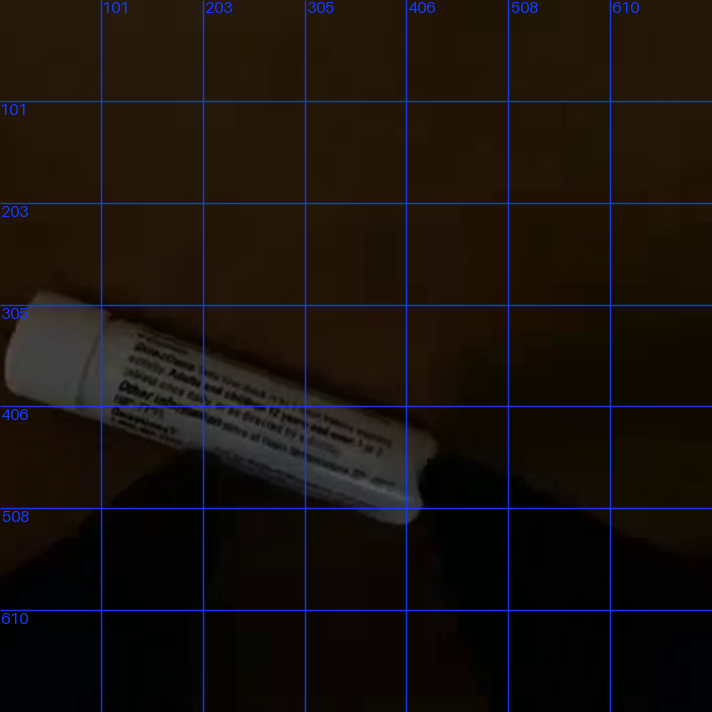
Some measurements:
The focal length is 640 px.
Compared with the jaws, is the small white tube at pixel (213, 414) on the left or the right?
left
